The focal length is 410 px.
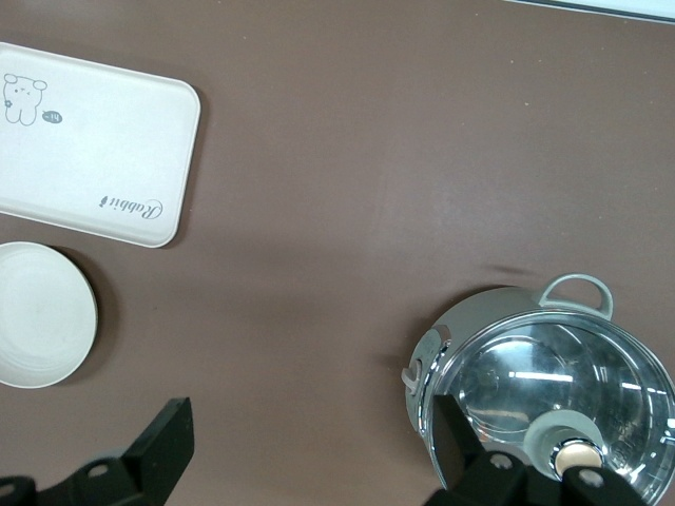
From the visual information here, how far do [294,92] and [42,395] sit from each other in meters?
0.553

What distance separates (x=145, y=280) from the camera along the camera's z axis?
1.819 ft

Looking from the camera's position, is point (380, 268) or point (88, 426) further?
point (88, 426)

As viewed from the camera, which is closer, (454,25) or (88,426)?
(454,25)

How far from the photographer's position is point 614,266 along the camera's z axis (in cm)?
51.0

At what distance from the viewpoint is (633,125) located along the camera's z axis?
497mm

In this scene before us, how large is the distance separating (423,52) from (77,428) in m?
0.698

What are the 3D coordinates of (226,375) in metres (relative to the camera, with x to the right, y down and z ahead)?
(-0.155, 0.165, 0.556)

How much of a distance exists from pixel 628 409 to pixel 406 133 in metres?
0.397

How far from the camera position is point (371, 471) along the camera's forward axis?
0.550 m

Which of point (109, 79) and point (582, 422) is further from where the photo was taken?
point (109, 79)

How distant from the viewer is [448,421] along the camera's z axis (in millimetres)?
126

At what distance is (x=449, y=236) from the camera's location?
522mm

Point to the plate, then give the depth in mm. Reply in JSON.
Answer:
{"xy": [42, 312], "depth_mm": 560}

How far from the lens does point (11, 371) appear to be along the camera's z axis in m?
0.561

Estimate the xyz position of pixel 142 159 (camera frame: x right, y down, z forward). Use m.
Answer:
(-0.262, -0.127, 0.540)

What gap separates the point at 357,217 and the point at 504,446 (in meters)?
0.326

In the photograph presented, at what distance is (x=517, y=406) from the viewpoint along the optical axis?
1.555 ft
